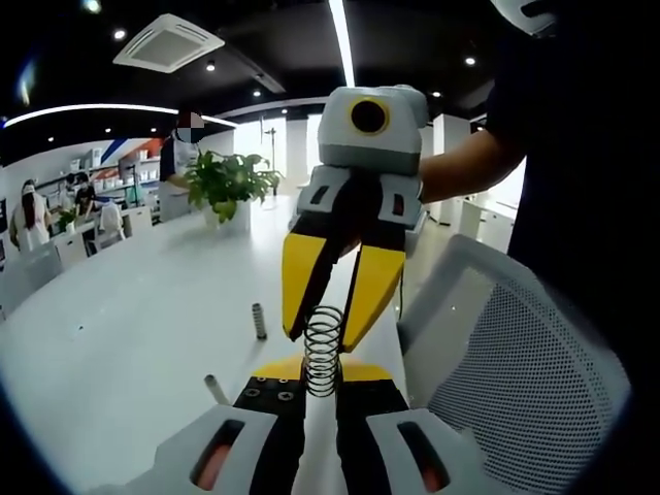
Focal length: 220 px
Q1. What's the range from the camera to the potted plant at (x=232, y=180)? Round it.
A1. About 68 cm.

Q2. distance from camera to the surface at (x=162, y=329)? Round it.
A2. About 27 cm.

Q3. Find the depth of the surface at (x=228, y=355). Round it.
A3. About 25 cm.

Q4. Estimate the camera's range to the surface at (x=337, y=293). Round it.
A4. About 41 cm.

Q5. Of the surface at (x=300, y=73) and the surface at (x=318, y=259), which is a longer way from the camera?
A5. The surface at (x=300, y=73).

Q6. What's the depth to the surface at (x=244, y=426)? Round it.
A6. About 5 cm.

Q7. How far back from the lens is the surface at (x=156, y=145)? Round it.
A7. About 350 cm.

Q8. how far is it the potted plant at (x=232, y=180) to the surface at (x=300, y=73)
Round it.
A8. About 419 cm.

